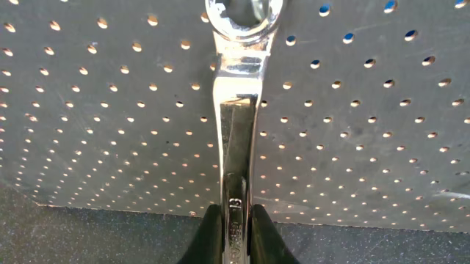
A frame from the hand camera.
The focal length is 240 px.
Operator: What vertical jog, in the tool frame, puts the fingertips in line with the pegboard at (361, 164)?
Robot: Go 0.9 in down.
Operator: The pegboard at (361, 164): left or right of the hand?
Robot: Right for the pegboard at (361, 164).
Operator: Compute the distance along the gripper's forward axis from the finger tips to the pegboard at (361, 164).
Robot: Approximately 3.2 in.
